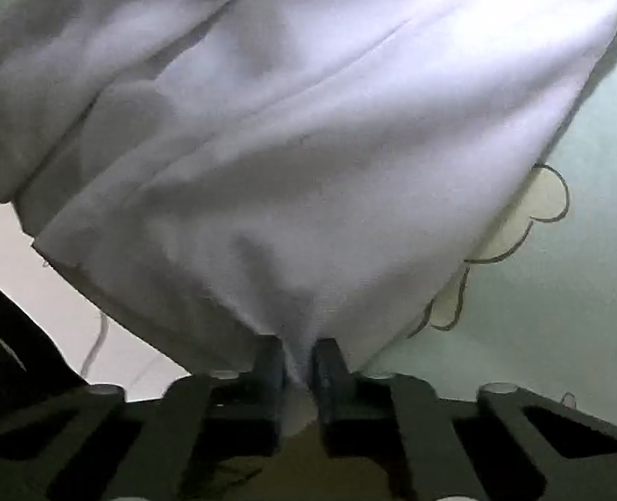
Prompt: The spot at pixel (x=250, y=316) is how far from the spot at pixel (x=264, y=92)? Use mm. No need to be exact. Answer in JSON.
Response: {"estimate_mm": 83}

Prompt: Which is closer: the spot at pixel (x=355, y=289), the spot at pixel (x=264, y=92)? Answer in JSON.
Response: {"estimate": "spot at pixel (x=355, y=289)"}

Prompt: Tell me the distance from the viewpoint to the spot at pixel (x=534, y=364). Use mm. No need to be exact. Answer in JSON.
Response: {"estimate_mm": 184}

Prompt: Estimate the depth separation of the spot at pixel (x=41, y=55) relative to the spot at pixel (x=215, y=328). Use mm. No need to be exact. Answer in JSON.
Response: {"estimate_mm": 34}

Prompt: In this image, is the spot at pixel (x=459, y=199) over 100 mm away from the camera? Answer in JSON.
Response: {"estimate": true}

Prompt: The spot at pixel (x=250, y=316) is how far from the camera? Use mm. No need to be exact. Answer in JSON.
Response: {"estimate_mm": 167}

